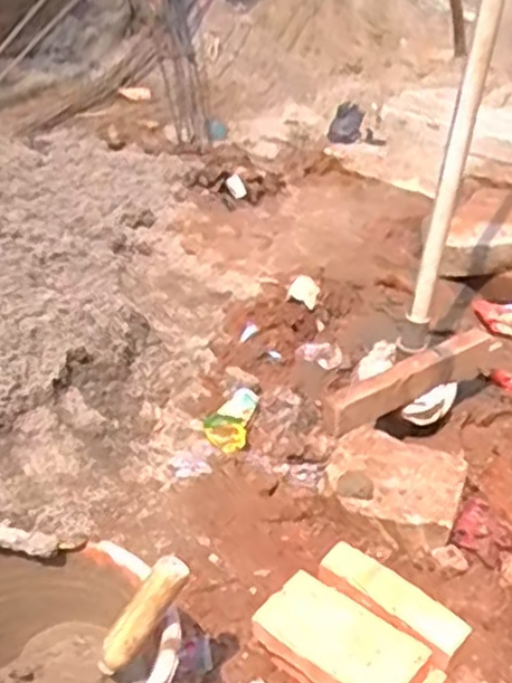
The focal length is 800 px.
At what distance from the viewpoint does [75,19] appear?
221.2 cm

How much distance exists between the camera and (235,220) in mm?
1832

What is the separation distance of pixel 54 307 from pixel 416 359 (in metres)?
0.575

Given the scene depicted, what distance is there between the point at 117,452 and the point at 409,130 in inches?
57.86

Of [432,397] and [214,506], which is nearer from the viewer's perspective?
[214,506]

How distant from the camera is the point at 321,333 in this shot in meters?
1.512

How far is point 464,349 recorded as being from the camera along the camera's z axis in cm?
131.6

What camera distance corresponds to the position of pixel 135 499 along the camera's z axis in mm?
1124

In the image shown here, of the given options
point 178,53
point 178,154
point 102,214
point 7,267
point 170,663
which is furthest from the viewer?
point 178,53

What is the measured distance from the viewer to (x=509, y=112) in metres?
2.362

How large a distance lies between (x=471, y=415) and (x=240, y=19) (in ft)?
5.580

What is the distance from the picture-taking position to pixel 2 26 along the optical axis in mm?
2075

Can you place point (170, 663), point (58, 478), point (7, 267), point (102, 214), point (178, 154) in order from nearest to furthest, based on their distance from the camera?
point (170, 663) → point (58, 478) → point (7, 267) → point (102, 214) → point (178, 154)

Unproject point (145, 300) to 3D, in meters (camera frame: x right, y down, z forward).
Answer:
(-0.205, -0.075, 1.494)

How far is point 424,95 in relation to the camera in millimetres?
2390

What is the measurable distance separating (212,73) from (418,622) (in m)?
1.910

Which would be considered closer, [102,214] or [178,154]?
[102,214]

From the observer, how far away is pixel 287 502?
1.141 metres

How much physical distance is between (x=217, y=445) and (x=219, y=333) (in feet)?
1.030

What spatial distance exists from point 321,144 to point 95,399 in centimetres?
126.8

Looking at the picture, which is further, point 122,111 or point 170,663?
point 122,111

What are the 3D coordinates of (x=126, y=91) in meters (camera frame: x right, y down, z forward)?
(-0.356, -0.683, 2.262)

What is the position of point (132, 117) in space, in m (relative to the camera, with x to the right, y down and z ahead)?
(-0.330, -0.591, 2.187)
